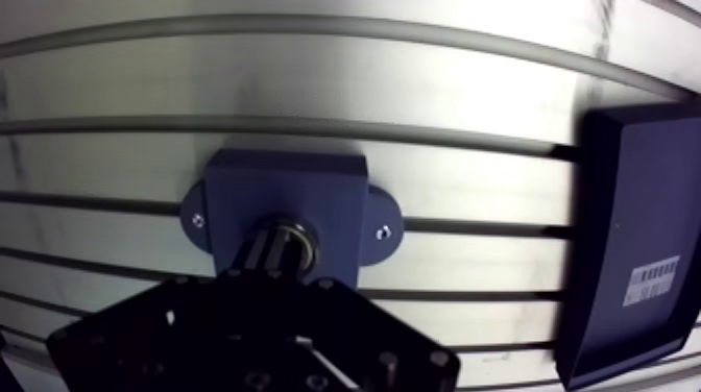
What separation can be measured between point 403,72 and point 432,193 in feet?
0.212

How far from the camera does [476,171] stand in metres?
0.199

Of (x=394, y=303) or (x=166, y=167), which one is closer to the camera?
(x=166, y=167)

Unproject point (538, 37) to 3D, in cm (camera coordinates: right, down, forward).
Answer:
(9.3, -8.3, 16.5)

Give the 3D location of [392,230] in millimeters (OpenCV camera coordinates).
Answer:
(24, 12, 204)

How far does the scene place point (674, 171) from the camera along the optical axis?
19.1cm

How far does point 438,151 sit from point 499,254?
7.7 centimetres

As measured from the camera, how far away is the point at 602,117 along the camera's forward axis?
0.170m

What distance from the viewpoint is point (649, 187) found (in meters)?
0.196

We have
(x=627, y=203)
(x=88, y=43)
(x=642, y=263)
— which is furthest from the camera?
(x=642, y=263)

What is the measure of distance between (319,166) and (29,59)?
0.601 ft

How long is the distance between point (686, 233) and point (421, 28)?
0.239 meters

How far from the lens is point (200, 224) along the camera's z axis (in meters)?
0.202

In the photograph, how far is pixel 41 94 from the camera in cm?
17.5

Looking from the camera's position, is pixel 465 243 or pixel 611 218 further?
pixel 465 243

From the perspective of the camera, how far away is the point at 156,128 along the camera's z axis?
7.59 inches

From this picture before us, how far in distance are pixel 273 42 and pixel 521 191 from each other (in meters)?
0.149

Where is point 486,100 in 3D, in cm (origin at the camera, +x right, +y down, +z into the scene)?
(6.8, -5.2, 18.2)

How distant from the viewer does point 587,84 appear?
17.5 cm

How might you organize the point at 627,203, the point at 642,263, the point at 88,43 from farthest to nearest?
the point at 642,263 → the point at 627,203 → the point at 88,43

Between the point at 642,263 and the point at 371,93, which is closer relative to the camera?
the point at 371,93

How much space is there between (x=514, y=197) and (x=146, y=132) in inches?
7.91

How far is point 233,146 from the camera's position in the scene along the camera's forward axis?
193 mm
